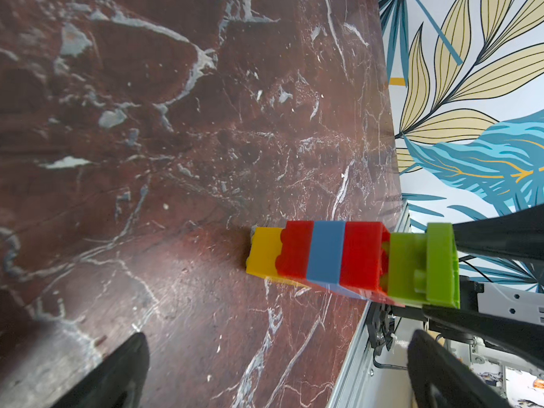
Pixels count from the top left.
Operator: How far does the lime-green brick located at column 424, row 270 lie from the point of view of this shot? (Unit: inches)
Robot: 4.8 inches
Operator: For alignment with the lime-green brick located at column 424, row 270, is a left correction of the hand required? True or false?
Robot: false
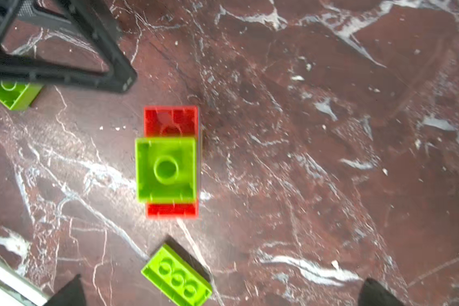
Operator: How far does the lime-green lego brick located at column 168, row 271 lie from the point of view of this shot? (Unit: inches)
Robot: 10.5 inches
Operator: For alignment with the lime-green lego brick located at column 168, row 271, is a left correction of the hand required? True or false?
Robot: true
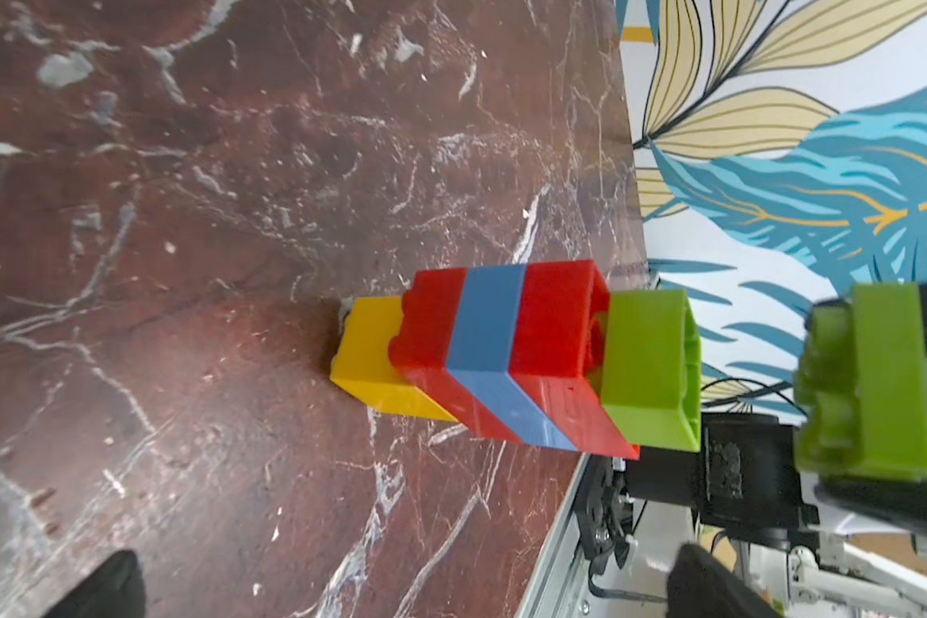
Operator: How far does the lime-green lego brick located at column 864, row 369 lie from the point of view of this shot? (Unit: inches)
Robot: 3.8 inches
Operator: For alignment with the lime-green lego brick located at column 864, row 369, is a left correction of the hand required? True or false?
Robot: false
